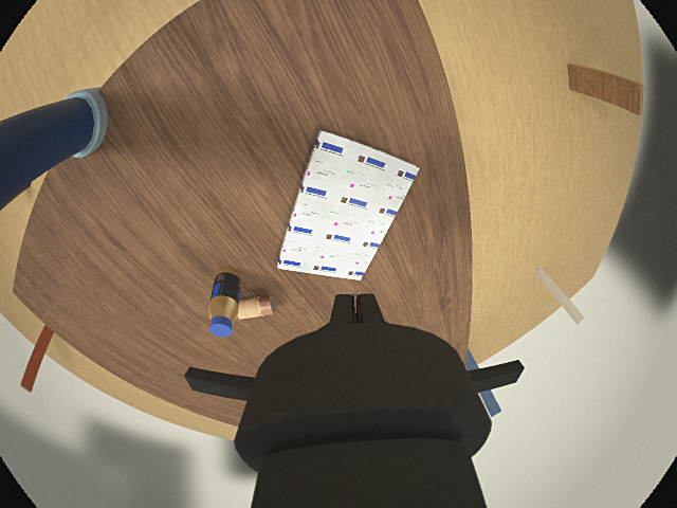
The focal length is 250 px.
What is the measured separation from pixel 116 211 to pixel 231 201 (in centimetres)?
18.6

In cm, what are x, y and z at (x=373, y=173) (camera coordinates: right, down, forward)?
(4.5, -10.3, 29.7)

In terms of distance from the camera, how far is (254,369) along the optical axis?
21.99 inches

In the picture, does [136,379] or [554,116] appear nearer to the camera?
[136,379]

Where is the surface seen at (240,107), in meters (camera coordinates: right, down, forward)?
(-0.108, -0.162, 0.223)

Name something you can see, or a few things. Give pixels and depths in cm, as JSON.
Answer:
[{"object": "bottle", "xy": [224, 301], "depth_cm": 29.7}, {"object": "battery", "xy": [256, 307], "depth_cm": 37.7}, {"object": "book", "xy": [344, 207], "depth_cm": 32.0}]

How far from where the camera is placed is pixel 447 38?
739mm

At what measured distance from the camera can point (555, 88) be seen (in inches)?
35.44

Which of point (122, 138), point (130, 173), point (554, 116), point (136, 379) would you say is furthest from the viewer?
point (554, 116)

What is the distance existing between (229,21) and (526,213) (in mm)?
2117

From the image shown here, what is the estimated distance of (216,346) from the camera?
47.0 centimetres

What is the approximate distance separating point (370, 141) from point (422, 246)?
208mm

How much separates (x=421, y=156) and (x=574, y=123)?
2.103m

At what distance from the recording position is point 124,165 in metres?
0.216

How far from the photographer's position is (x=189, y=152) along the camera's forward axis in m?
0.238

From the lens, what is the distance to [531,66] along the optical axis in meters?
0.815

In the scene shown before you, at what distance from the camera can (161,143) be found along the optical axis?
21.9 centimetres

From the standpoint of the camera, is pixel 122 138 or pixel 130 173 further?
pixel 130 173
